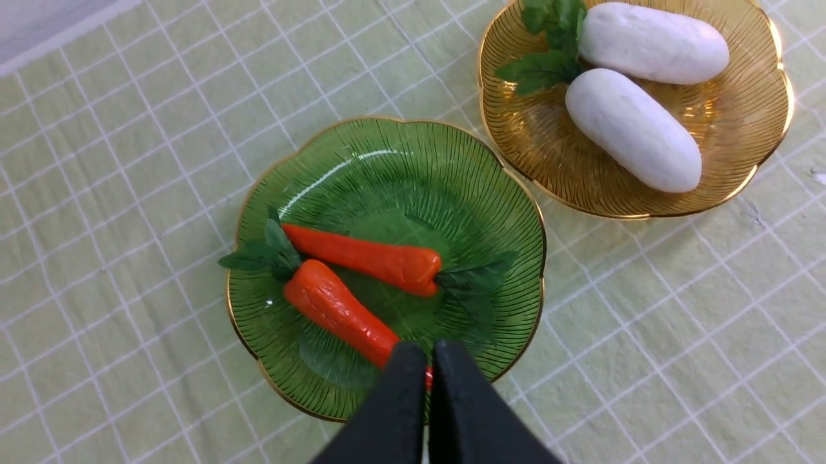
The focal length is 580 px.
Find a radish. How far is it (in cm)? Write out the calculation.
Pixel: (652, 44)
Edge pixels: (582, 29), (728, 61)
Size in the image = sqrt((728 - 582)^2 + (61 - 29)^2) = 149 px
True size ≈ 12.1 cm
Depth = focal length * true size / size in the image = 580 * 12.1 / 149 = 47.1 cm
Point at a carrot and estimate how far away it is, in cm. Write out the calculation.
Pixel: (405, 266)
Edge pixels: (298, 250), (436, 274)
Size in the image = sqrt((436 - 298)^2 + (274 - 250)^2) = 140 px
True size ≈ 11.6 cm
Depth = focal length * true size / size in the image = 580 * 11.6 / 140 = 48.1 cm
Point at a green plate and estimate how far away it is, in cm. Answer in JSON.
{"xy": [391, 181], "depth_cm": 50.3}
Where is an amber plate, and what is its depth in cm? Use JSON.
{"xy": [732, 110], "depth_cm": 49.6}
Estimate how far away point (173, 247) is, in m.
0.510
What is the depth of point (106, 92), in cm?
56.0
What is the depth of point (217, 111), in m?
0.545
